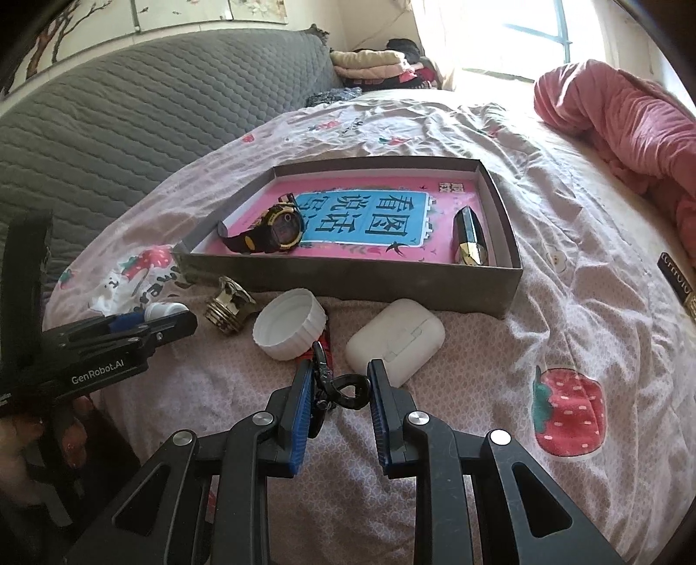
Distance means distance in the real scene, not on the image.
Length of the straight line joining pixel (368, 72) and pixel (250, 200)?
175.1 cm
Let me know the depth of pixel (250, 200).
33.5 cm
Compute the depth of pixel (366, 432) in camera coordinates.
12.7 cm
